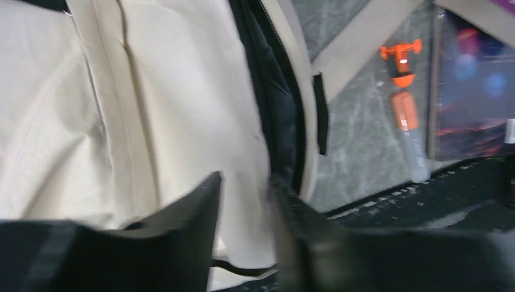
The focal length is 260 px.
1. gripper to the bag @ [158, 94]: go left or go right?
left
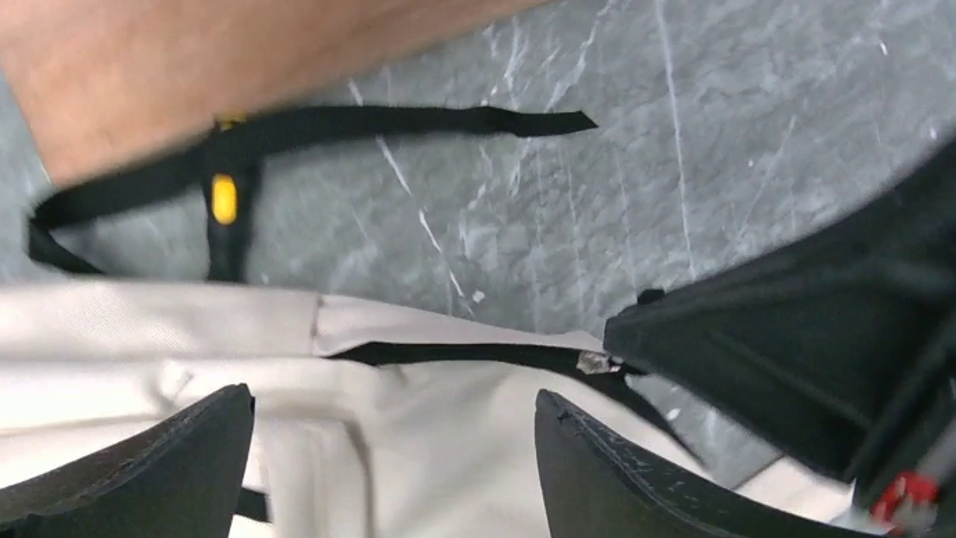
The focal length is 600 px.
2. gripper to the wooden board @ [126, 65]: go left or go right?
left
